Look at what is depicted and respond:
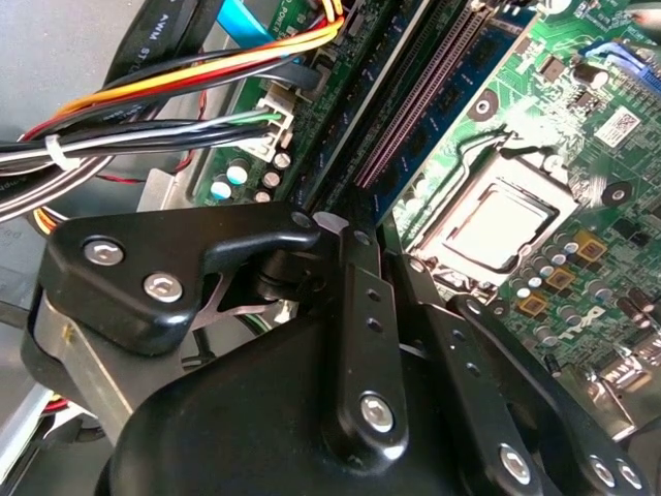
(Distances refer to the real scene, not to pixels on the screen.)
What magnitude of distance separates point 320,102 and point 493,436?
0.118 metres

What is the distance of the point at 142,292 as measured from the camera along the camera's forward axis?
7.2cm

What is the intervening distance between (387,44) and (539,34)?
0.194 ft

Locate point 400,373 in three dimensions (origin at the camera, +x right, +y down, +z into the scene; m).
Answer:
(0.014, 0.025, 0.078)

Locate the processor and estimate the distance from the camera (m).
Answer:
(495,230), 0.175 m

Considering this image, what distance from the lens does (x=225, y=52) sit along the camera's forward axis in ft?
0.323

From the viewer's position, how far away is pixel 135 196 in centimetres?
18.4

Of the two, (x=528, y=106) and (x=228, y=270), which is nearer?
(x=228, y=270)

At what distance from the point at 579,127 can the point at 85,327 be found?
17.3 centimetres

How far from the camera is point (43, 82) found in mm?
160

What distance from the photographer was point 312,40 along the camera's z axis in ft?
0.347

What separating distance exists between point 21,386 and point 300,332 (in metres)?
0.091

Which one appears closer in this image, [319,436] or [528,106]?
[319,436]

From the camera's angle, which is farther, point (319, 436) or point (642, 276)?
point (642, 276)

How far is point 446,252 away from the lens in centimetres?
18.2

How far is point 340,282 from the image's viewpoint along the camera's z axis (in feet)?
0.332

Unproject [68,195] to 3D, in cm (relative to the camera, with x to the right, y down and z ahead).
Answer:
(-11.6, -2.2, 18.1)

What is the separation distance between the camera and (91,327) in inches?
2.88
